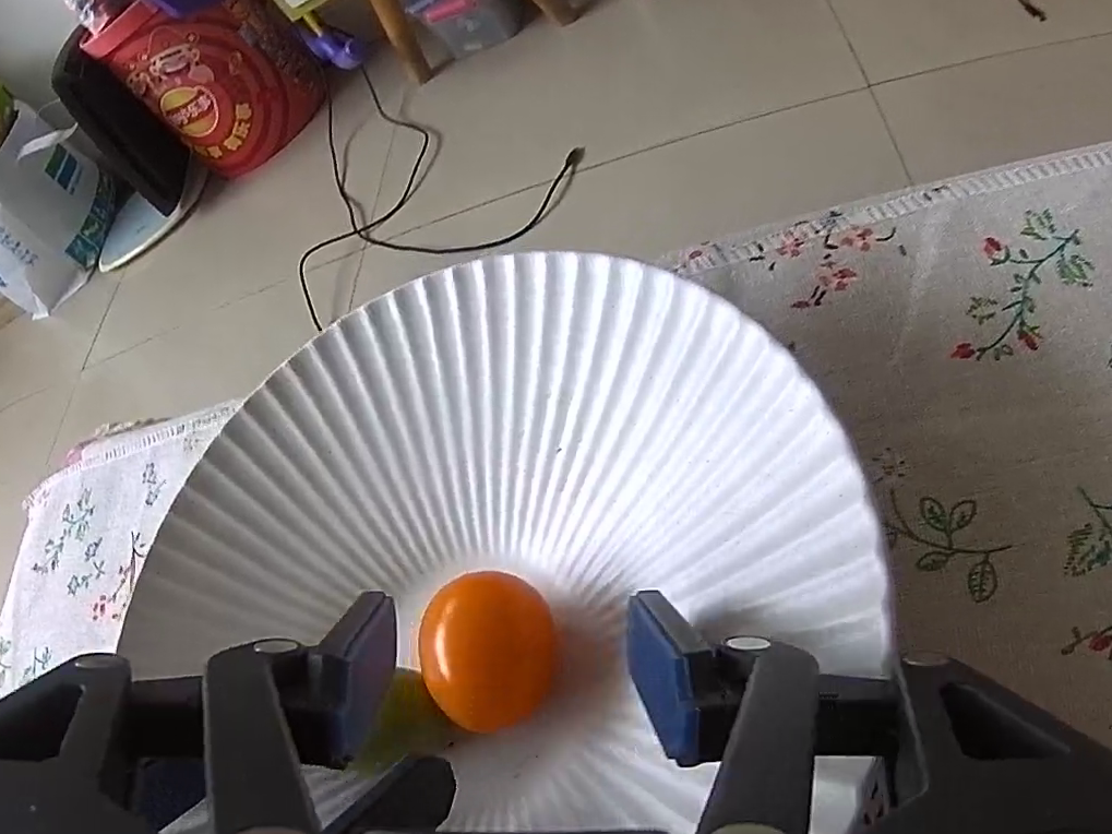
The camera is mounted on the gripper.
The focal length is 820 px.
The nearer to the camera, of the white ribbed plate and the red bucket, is the white ribbed plate.
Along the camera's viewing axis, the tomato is 0.17m out.
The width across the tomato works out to 0.03m.
